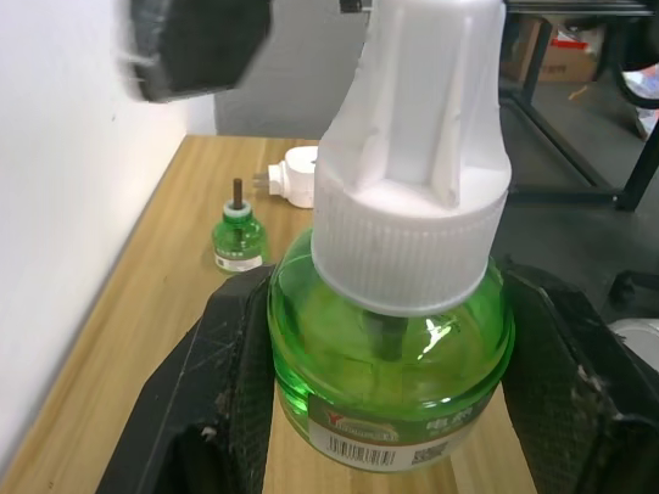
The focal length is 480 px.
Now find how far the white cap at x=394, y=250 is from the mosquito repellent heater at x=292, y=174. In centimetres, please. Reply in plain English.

distance from the mosquito repellent heater at x=292, y=174 to the white cap at x=394, y=250 is roughly 36.4 cm

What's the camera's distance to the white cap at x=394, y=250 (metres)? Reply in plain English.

From the viewpoint of this photo, the white cap at x=394, y=250 is 0.061 m away.

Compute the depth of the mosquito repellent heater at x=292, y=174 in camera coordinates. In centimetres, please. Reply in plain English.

The distance from the camera to the mosquito repellent heater at x=292, y=174 is 41.7 cm.

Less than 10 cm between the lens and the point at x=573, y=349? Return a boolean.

true

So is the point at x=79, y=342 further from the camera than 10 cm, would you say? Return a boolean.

true

